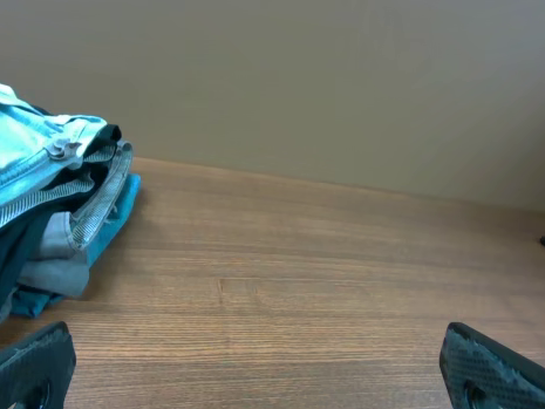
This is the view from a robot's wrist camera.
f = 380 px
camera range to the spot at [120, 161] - 0.423m
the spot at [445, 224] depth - 0.659m
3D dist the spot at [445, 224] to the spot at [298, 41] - 0.389m
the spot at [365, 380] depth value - 0.320m
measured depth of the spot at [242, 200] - 0.543m
